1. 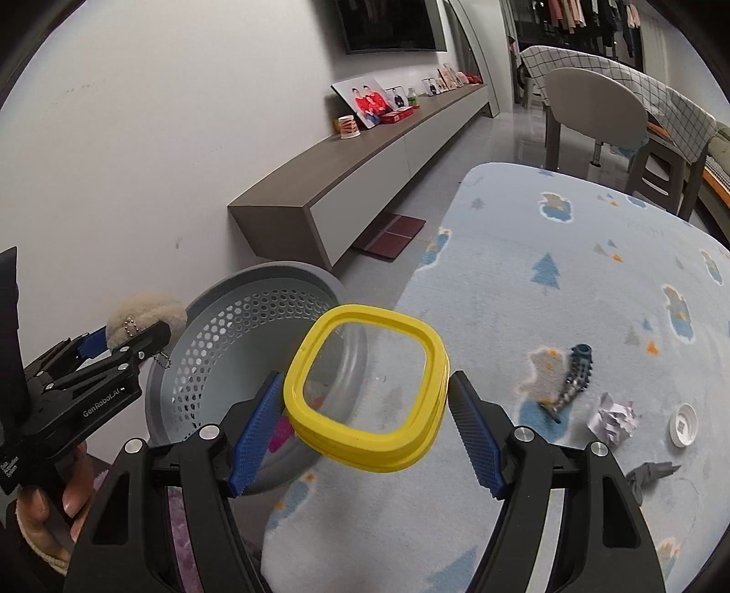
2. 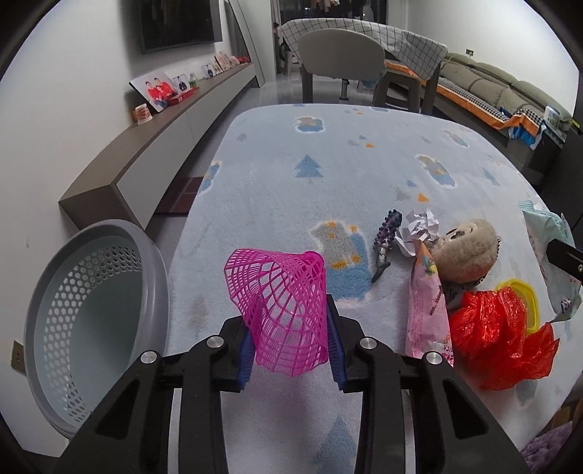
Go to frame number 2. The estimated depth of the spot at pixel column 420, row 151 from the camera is 319 mm.
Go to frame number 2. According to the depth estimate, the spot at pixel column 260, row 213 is 228 mm from the camera.
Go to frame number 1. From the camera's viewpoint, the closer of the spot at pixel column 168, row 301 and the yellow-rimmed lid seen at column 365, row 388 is the spot at pixel column 168, row 301.
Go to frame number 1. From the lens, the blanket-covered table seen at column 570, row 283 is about 241 mm away.
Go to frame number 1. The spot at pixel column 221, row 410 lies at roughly 355 mm from the camera.
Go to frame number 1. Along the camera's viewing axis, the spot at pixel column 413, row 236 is 1038 mm out.
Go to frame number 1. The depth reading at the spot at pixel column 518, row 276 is 263 mm.
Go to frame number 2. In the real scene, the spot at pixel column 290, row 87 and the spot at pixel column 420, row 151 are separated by 2805 mm, point to point.
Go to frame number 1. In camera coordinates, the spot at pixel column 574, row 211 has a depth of 314 mm.
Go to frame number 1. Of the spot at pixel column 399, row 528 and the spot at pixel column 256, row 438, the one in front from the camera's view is the spot at pixel column 256, row 438.
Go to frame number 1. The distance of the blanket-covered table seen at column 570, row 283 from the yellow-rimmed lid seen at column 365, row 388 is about 238 mm.
